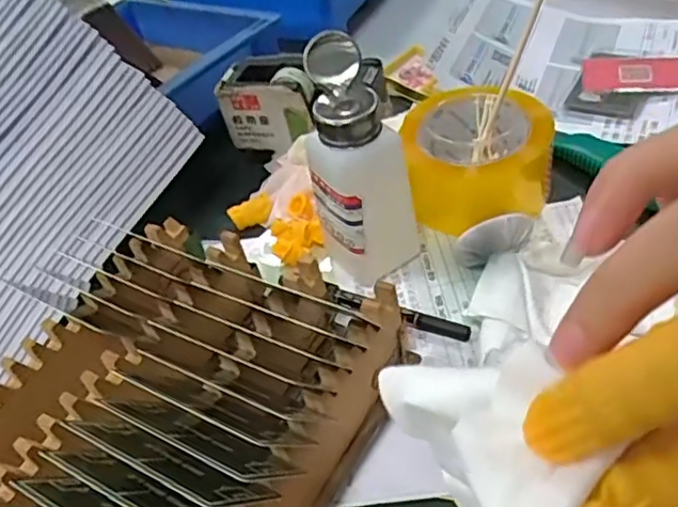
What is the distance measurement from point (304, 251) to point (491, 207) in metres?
0.137

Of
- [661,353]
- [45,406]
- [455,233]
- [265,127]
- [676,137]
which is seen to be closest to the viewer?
[661,353]

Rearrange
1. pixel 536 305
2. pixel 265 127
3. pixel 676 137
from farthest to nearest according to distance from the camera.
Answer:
pixel 265 127
pixel 536 305
pixel 676 137

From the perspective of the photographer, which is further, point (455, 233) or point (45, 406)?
point (455, 233)

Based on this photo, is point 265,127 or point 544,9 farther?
point 544,9

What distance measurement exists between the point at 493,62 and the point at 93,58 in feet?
1.102

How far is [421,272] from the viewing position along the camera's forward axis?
442 mm

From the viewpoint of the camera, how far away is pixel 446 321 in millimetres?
399

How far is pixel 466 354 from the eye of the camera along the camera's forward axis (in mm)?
390

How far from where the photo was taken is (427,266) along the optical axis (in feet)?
1.472

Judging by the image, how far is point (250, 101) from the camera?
0.525 metres

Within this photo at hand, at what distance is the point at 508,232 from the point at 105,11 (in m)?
0.429

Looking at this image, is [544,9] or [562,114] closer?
[562,114]

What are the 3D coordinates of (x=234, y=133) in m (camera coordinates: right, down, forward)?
(-0.088, -0.101, 0.551)

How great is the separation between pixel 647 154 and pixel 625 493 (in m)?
0.079

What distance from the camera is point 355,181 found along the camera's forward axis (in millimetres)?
392

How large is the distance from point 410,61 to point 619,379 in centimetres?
54.5

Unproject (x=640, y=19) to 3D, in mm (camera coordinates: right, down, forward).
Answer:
(290, -225, 615)

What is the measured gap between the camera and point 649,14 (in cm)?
61.5

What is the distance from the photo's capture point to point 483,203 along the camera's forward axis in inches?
17.67

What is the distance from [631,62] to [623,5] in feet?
0.374

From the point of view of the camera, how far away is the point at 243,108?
53.0cm

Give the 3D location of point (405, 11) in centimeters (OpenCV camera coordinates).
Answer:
(8.1, -29.6, 79.2)
